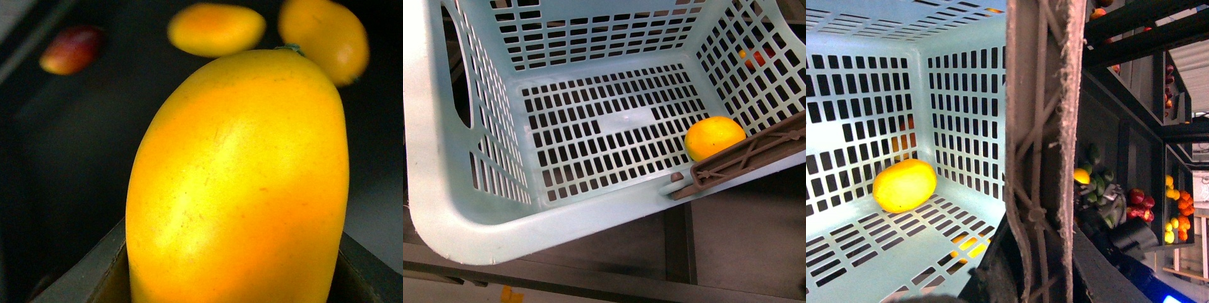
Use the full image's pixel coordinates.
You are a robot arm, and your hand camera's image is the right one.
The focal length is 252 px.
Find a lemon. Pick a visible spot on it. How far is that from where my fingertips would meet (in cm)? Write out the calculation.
Where the fingertips would meet: at (1029, 207), depth ≈ 10.2 cm
Lemon: at (904, 184), depth ≈ 30.4 cm
Forward = object depth − fingertip depth = 30.4 − 10.2 = 20.2 cm
Right of the fingertips ≈ -13.3 cm
Down from the fingertips ≈ 1.4 cm
Straight-line distance = √(forward² + right² + down²) = √(20.2² + (-13.3)² + 1.4²) = 24.2 cm
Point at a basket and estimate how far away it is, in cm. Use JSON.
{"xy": [962, 95], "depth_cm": 29.8}
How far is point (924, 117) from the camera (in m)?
0.347
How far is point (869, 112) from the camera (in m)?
0.300
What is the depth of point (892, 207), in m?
0.302
